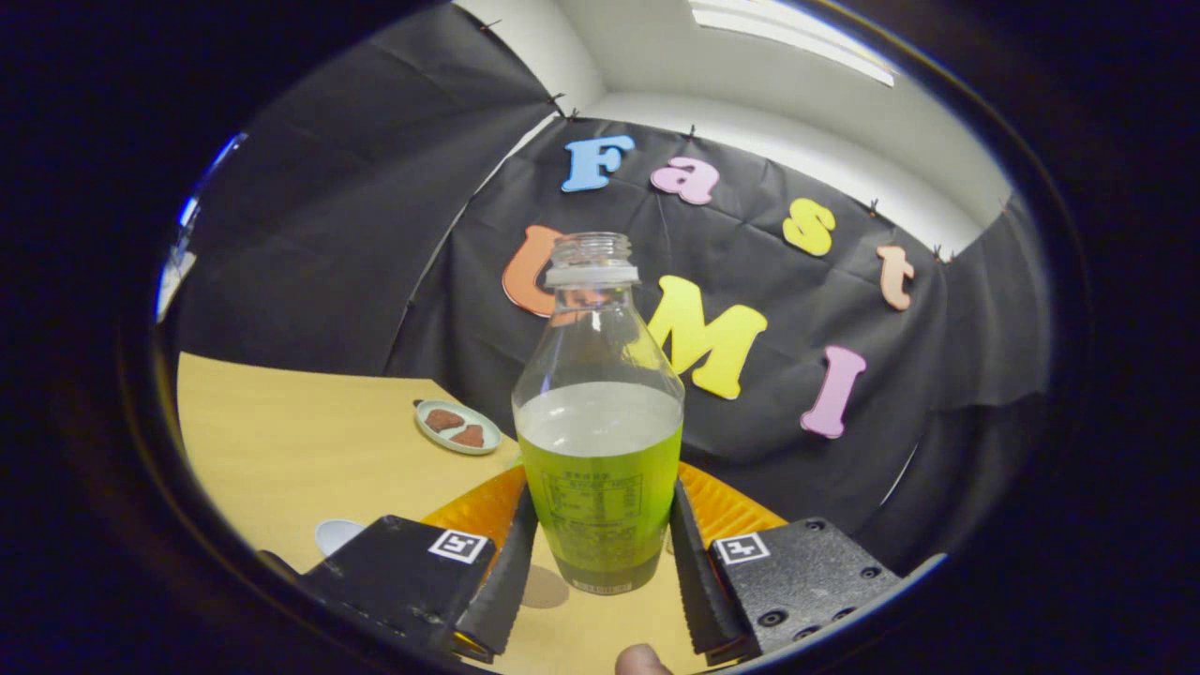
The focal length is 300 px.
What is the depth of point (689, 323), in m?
0.81
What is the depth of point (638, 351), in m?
0.10
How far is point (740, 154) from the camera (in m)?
0.88
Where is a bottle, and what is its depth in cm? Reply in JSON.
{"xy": [597, 392], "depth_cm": 9.4}
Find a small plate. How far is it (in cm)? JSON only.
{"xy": [472, 418], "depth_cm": 72.4}
